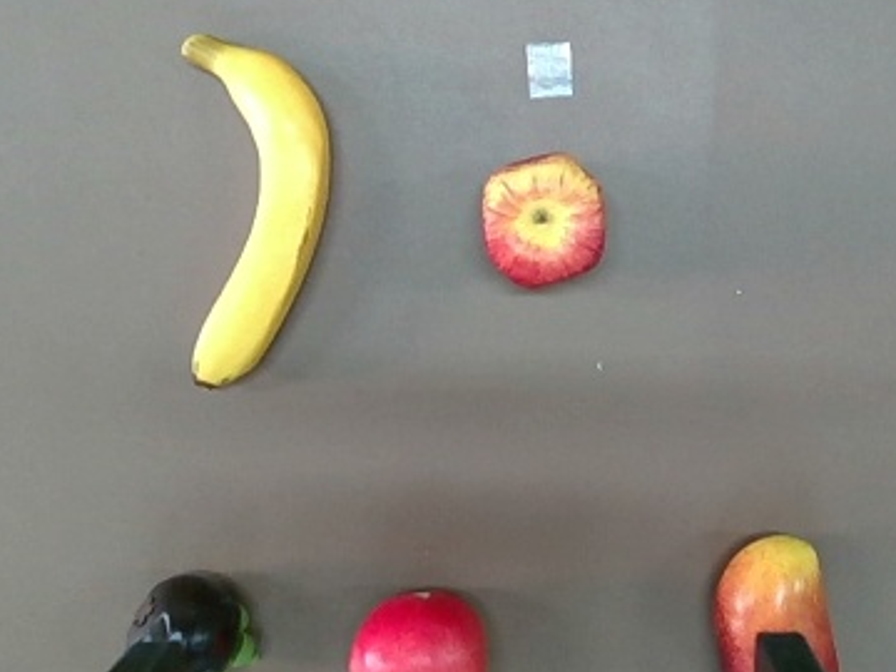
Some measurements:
> Which image half, left or right, should the arm drop a lid in so it is on the other side from the elongated fruit at (284,115)?
right
> If this photo were flipped top to bottom, which half would the elongated fruit at (284,115) appear in, right or left?
left
> If you spun the picture half a turn, which of the elongated fruit at (284,115) or the apple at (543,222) would sit higher in the frame?
the apple
